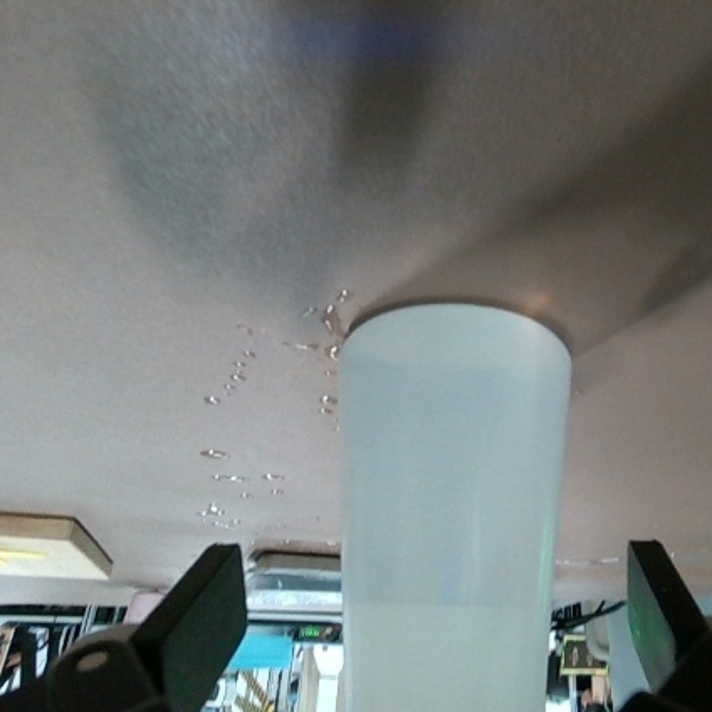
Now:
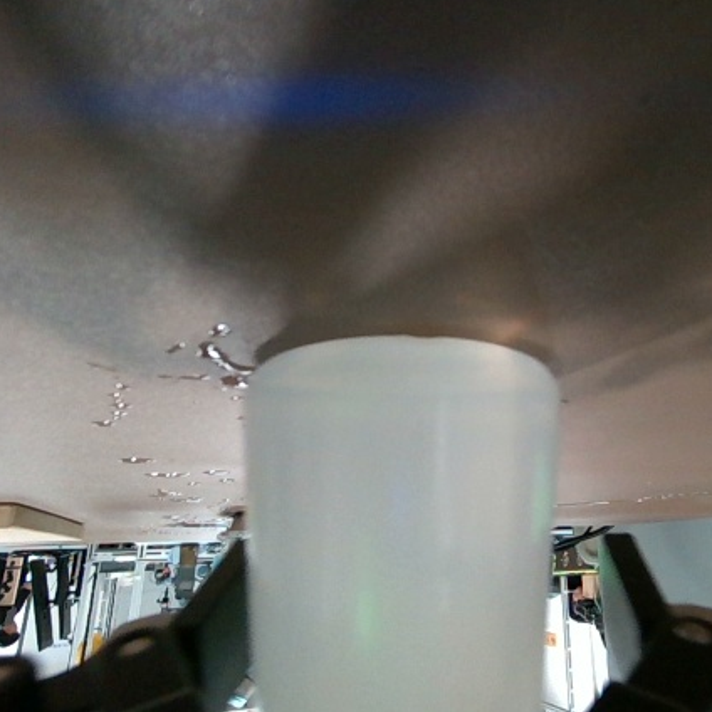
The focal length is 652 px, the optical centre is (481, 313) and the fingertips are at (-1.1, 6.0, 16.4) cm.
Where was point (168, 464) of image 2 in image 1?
[238, 462]
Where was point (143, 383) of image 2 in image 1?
[266, 351]
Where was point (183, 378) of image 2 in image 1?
[299, 347]
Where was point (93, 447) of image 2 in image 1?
[187, 433]
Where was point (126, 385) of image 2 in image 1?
[252, 352]
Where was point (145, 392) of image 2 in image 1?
[262, 362]
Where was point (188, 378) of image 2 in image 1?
[302, 347]
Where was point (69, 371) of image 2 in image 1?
[213, 334]
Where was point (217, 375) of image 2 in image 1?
[325, 344]
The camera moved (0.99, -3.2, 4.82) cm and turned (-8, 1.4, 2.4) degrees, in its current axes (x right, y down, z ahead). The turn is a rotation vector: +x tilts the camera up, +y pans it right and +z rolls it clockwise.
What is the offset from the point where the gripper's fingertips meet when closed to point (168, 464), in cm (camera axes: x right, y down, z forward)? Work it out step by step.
Same point in image 1: (238, 462)
Lens distortion: small
Without the rotation = (238, 462) rotated by (8, -1.4, -2.4) degrees = (230, 380)
Disparity in y = 380 - 464 = -84 px
Pixels from centre = 380 - 313 = 67 px
Depth = (focal length · move down - pixels from centre · move ahead) / disparity = (652 · (-3.2) - 67 · 4.82) / (-84) = (-2086.4 - 322.94) / (-84) = -2409.34 / (-84) = 28.7 cm
Right of the camera = (x - centre x) · depth / focal length = (168 - 481) · 28.7 / 652 = -13.8 cm
Down from the camera = (y - centre y) · depth / focal length = (464 - 313) · 28.7 / 652 = 6.6 cm
From the fingertips = (right, down, depth) - fingertips = (-13.8, 6.6, 28.7) - (-1.1, 6.0, 16.4) = (-12.7, 0.6, 12.3) cm
Between the fingers? no
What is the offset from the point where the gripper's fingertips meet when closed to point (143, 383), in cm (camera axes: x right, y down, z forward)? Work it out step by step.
Same point in image 1: (266, 351)
Lens distortion: small
Without the rotation = (266, 351) rotated by (8, -1.4, -2.4) degrees = (248, 269)
Disparity in y = 269 - 383 = -114 px
Pixels from centre = 269 - 313 = -44 px
Depth = (focal length · move down - pixels from centre · move ahead) / disparity = (652 · (-3.2) - (-44) · 4.82) / (-114) = (-2086.4 - (-212.08)) / (-114) = -1874.32 / (-114) = 16.4 cm
Right of the camera = (x - centre x) · depth / focal length = (143 - 481) · 16.4 / 652 = -8.5 cm
Down from the camera = (y - centre y) · depth / focal length = (383 - 313) · 16.4 / 652 = 1.8 cm
From the fingertips = (right, down, depth) - fingertips = (-8.5, 1.8, 16.4) - (-1.1, 6.0, 16.4) = (-7.4, -4.2, 0.0) cm
Between the fingers? no
